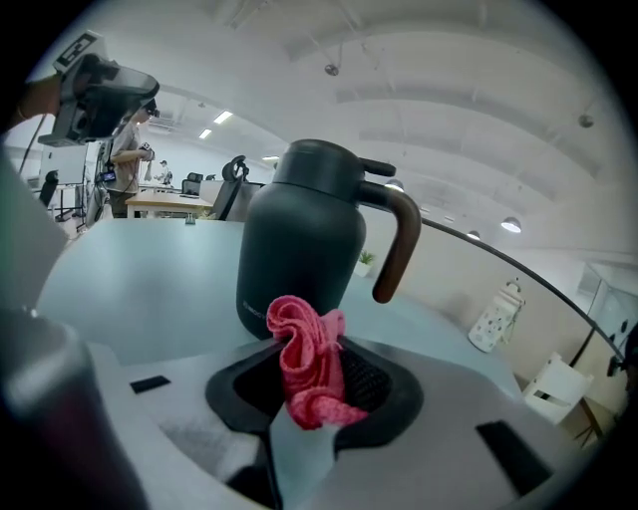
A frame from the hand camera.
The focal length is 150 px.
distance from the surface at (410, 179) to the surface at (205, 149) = 7.65 metres
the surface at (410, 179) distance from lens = 4.43 metres
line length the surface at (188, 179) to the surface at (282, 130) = 2.03 metres
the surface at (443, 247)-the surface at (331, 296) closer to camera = The surface at (331, 296)
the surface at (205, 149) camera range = 4.18 metres
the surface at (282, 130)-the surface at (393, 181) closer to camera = The surface at (282, 130)
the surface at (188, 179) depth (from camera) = 2.10 metres
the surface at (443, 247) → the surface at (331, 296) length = 0.44 metres
